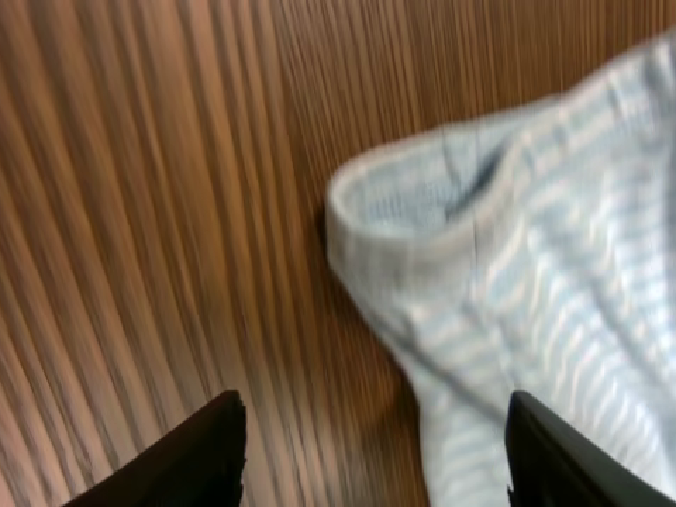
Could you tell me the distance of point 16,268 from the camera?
0.125 meters

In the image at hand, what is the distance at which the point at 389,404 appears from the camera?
0.158 metres

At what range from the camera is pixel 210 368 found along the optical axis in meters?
0.142

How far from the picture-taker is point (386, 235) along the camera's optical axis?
0.465ft

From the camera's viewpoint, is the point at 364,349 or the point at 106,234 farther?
the point at 364,349

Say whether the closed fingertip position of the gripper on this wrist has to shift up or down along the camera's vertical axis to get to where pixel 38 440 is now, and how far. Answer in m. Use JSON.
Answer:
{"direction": "down", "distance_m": 0.020}

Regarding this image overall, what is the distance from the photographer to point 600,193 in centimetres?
15.2

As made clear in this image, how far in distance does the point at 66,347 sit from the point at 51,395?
0.050 ft

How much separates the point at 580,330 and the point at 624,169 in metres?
0.061

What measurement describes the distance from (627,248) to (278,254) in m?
0.128

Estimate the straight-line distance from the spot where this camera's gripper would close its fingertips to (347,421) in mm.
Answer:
66

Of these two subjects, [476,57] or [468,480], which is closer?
[476,57]

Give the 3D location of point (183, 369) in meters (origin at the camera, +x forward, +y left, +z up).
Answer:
(0.140, 0.046, -0.035)

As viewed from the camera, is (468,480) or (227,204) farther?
(468,480)

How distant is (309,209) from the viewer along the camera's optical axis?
0.443 feet

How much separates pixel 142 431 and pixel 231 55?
11.2 cm

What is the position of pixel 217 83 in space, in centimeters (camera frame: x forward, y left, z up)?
(12.2, 3.1, 4.4)

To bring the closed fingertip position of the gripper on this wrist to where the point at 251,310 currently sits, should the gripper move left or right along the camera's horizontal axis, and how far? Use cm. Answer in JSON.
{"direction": "left", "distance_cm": 3.3}

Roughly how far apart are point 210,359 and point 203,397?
13mm

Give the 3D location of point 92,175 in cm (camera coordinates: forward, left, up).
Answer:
(12.3, 6.3, 2.0)

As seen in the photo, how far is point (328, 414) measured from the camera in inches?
6.06

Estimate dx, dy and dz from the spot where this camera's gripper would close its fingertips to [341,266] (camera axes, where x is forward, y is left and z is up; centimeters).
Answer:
(4.7, 0.6, 3.0)

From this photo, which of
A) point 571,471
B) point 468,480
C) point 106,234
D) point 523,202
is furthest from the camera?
point 468,480

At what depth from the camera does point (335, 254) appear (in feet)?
0.459

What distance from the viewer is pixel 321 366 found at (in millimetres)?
149

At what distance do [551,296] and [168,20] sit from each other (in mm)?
146

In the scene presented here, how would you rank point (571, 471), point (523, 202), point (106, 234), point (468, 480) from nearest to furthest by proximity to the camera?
point (571, 471)
point (106, 234)
point (523, 202)
point (468, 480)
